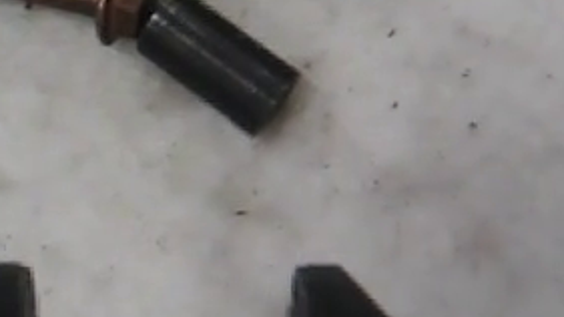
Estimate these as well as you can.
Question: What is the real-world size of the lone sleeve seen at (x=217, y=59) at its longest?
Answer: About 1.4 in.

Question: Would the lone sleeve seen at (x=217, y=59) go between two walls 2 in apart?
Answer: yes

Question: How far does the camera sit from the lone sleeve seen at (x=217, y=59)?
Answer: 8.5 in, roughly.

